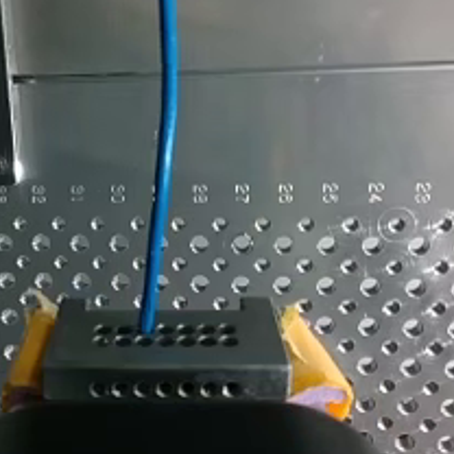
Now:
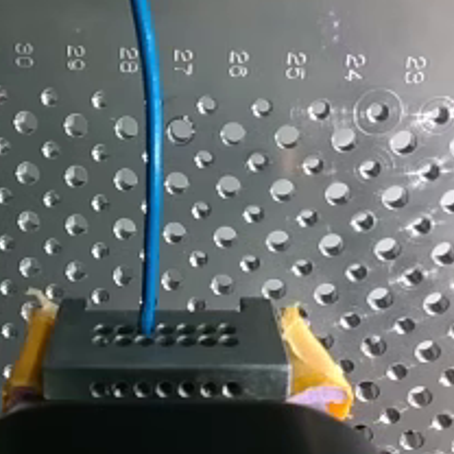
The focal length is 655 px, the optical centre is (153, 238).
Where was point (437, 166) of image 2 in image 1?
[445, 262]
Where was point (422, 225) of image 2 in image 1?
[438, 308]
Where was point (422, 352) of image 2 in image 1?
[446, 408]
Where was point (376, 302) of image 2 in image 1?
[407, 369]
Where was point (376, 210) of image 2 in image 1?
[401, 298]
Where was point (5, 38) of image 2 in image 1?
[102, 182]
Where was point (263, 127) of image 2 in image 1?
[306, 239]
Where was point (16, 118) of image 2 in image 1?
[111, 241]
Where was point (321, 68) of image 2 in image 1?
[350, 194]
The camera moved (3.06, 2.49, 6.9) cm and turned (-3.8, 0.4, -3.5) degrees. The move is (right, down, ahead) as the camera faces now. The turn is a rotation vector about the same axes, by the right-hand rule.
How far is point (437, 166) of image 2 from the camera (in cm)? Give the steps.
In image 1: (445, 262)
Lens distortion: small
Corrected for the turn = (445, 262) rotated by (3.8, -0.4, 3.5) degrees = (439, 236)
Parallax in y = 236 - 166 = 70 px
Pixels from centre = 236 - 238 = -2 px
Depth = (focal length * move down - pixels from centre * move ahead) / parallax = (655 * 2.49 - (-2) * 6.9) / 70 = (1630.95 - (-13.8)) / 70 = 1644.75 / 70 = 23.5 cm
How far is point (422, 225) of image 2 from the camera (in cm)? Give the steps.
In image 1: (438, 308)
Lens distortion: small
Corrected for the turn = (438, 308) rotated by (3.8, -0.4, 3.5) degrees = (428, 281)
Parallax in y = 281 - 225 = 56 px
Pixels from centre = 281 - 238 = 43 px
Depth = (focal length * move down - pixels from centre * move ahead) / parallax = (655 * 2.49 - 43 * 6.9) / 56 = (1630.95 - 296.7) / 56 = 1334.25 / 56 = 23.8 cm
